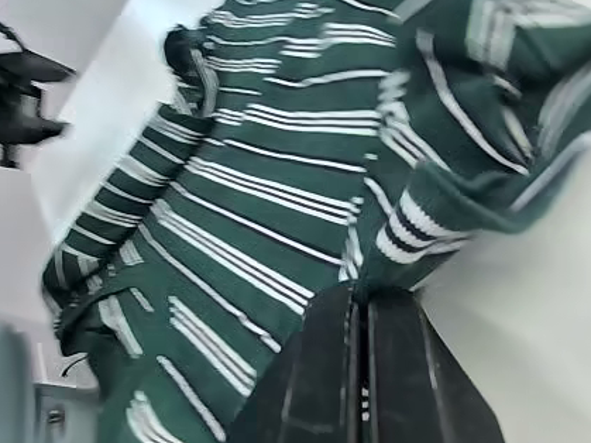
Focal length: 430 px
Roughly how much farther back than the point at <320, 340> is the point at <351, 188>?
A. 5.0 cm B. 50.6 cm C. 23.4 cm D. 10.8 cm
D

Roughly how much farther back than the point at <581, 21> is the point at <452, 2>?
A. 7.2 cm B. 12.0 cm C. 4.3 cm D. 2.5 cm
D

Roughly how much farther back than the point at <315, 267> is the point at <98, 312>?
A. 12.5 cm B. 38.6 cm C. 7.1 cm D. 22.0 cm
A

The point at <226, 31> closer than 30 cm to the lens?
A. Yes B. No
B

For the log: distance between the point at <351, 188> and the point at <226, 31>?
A. 12.9 cm B. 25.0 cm
B

